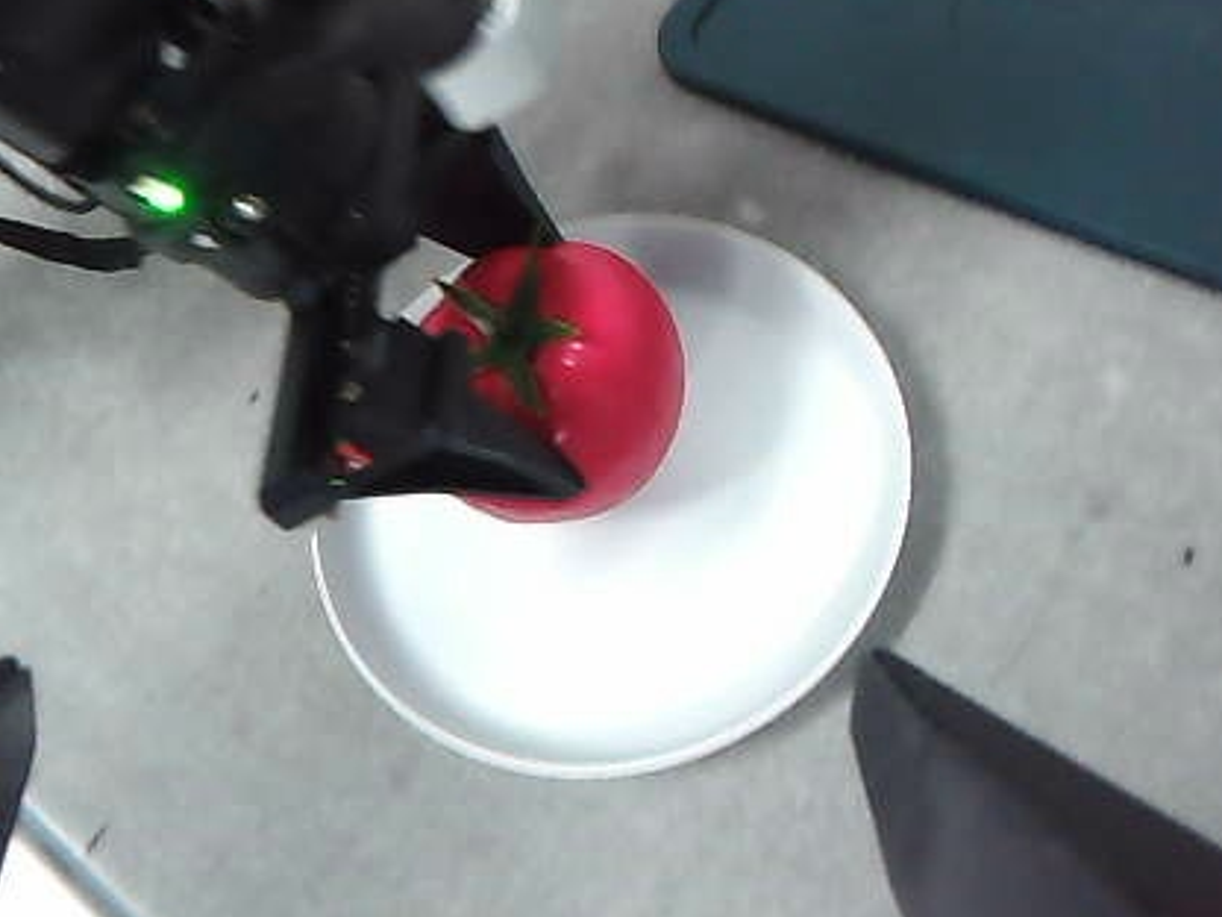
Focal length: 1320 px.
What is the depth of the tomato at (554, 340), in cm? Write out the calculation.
Physical size ≈ 7.6 cm
Edge pixels: (532, 248), (596, 513)
Size in the image = √((596 − 532)² + (513 − 248)²) = 273 px
Depth = focal length × physical size ÷ size in the image = 1320 × 7.6 ÷ 273 = 36.7 cm
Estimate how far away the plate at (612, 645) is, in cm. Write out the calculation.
Physical size ≈ 17.9 cm
Edge pixels: (452, 747), (835, 289)
Size in the image = √((835 − 452)² + (747 − 289)²) = 597 px
Depth = focal length × physical size ÷ size in the image = 1320 × 17.9 ÷ 597 = 39.6 cm
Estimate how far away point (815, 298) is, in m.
0.41
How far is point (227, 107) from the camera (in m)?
0.27
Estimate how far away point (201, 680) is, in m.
0.44
